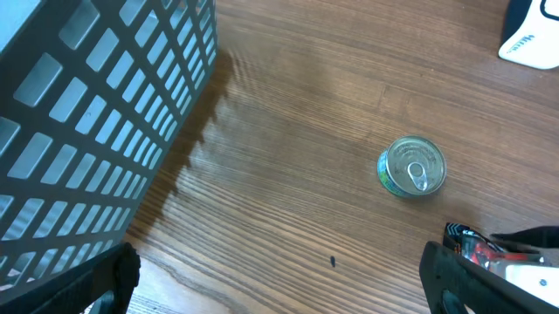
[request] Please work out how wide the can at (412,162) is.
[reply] 8.0 cm
